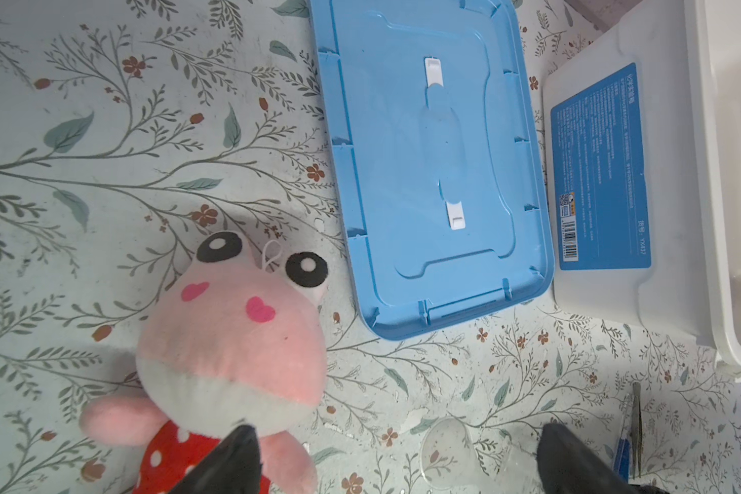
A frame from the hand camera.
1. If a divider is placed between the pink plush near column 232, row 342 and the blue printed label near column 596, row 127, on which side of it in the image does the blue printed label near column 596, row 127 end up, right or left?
right
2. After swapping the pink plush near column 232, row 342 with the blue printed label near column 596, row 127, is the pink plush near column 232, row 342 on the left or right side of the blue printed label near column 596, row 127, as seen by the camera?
right
